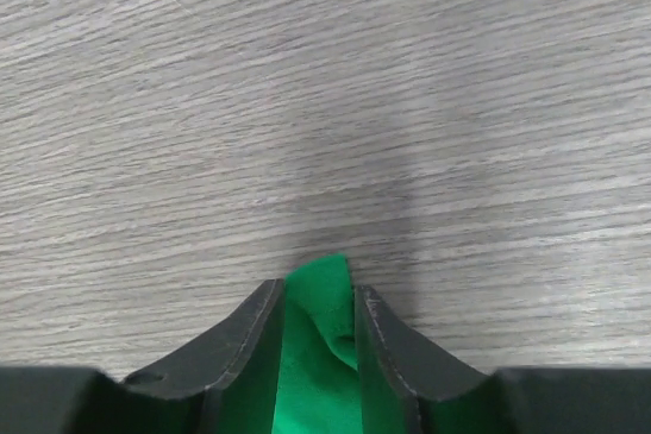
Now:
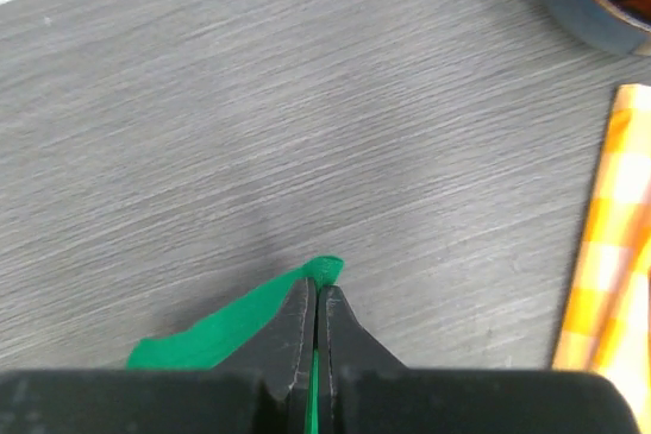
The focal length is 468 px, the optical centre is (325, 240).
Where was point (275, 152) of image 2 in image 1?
[587, 150]
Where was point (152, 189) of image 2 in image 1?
[320, 181]
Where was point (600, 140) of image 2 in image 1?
out of view
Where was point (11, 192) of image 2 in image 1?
[84, 143]
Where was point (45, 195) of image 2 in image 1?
[136, 159]
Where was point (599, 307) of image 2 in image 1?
out of view
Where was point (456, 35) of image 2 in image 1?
out of view
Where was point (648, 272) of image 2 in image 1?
out of view
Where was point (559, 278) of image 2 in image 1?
out of view
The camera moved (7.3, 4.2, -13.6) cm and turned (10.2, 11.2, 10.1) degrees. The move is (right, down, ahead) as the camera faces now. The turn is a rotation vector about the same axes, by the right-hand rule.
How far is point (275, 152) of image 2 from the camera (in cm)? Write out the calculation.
Same point in image 1: (587, 150)
Lens distortion: small
With the camera's turn undone = (587, 150) rotated by (-10.2, -11.2, -10.1) degrees = (463, 206)
Parallax in x = 463 - 275 = 188 px
Pixels from centre = 463 - 325 = 138 px
Depth = (focal length · move right - pixels from centre · move ahead) / parallax = (468 · 7.3 - 138 · (-13.6)) / 188 = (3416.4 - (-1876.8)) / 188 = 5293.2 / 188 = 28.2 cm
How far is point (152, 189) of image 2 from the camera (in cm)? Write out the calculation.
Same point in image 1: (320, 181)
Lens distortion: small
With the camera's turn undone = (320, 181) rotated by (-10.2, -11.2, -10.1) degrees = (225, 274)
Parallax in y = 274 - 189 = 85 px
Pixels from centre = 274 - 240 = 34 px
Depth = (focal length · move down - pixels from centre · move ahead) / parallax = (468 · 4.2 - 34 · (-13.6)) / 85 = (1965.6 - (-462.4)) / 85 = 2428 / 85 = 28.6 cm
